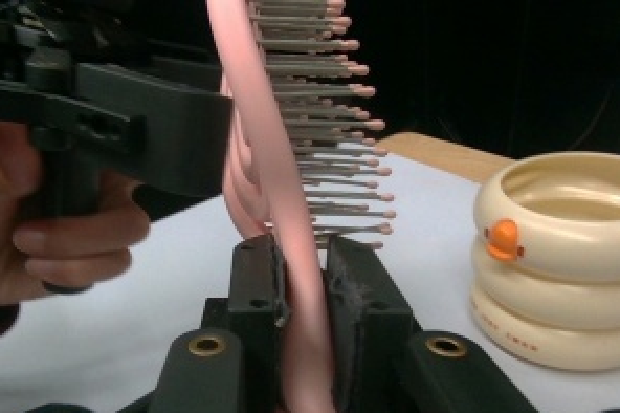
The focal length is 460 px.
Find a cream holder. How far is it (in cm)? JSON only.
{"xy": [589, 275], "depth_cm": 22.2}
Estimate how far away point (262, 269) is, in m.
0.088
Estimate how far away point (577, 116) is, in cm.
128.6
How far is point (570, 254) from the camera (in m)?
0.220
